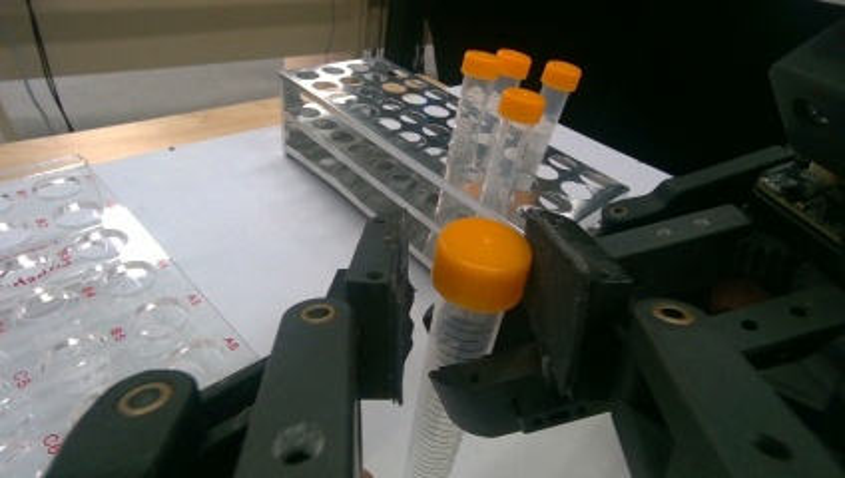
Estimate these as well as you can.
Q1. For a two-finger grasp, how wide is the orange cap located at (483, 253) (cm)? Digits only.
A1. 1.9

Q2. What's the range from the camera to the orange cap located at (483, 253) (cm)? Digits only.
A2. 8.7

